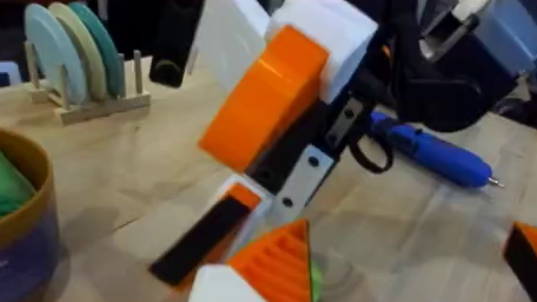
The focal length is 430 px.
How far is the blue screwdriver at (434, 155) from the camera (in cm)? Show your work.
Real size ≈ 4.4 cm
Endpoints: (427, 169), (442, 141)
Size in the image = √((442 − 427)² + (169 − 141)²) = 32 px
Distance from the camera = focal length × real size ÷ size in the image = 430 × 4.4 ÷ 32 = 59.1 cm
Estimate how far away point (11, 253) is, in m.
0.26
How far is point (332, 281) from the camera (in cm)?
40.0
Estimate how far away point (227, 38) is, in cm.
27.9
